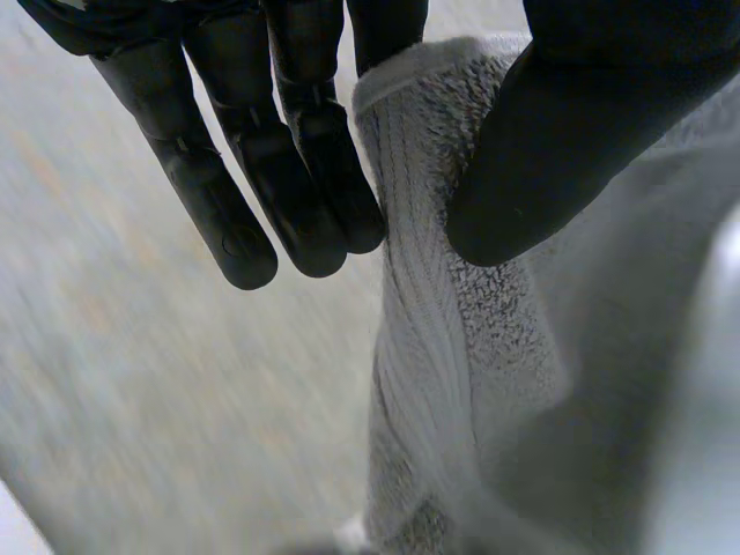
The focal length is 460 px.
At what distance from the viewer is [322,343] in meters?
0.570

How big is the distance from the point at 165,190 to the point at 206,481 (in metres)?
0.345

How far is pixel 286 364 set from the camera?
557mm

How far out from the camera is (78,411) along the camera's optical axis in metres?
0.500

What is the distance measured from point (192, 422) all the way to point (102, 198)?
0.279 meters

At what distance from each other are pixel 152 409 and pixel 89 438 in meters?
0.071

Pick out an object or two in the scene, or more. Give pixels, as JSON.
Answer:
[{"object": "ribbed hem", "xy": [428, 348]}]

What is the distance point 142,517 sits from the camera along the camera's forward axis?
0.508 m

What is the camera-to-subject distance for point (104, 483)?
0.501 metres

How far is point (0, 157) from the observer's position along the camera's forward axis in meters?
0.500

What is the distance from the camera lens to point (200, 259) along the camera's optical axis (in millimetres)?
540

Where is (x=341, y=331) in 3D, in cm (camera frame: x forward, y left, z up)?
(57.6, 3.7, -6.3)

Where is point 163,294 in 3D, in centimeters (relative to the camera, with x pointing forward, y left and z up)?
(52.9, 24.2, -1.5)

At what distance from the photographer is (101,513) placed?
0.499 metres

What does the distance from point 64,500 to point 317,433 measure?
283 millimetres
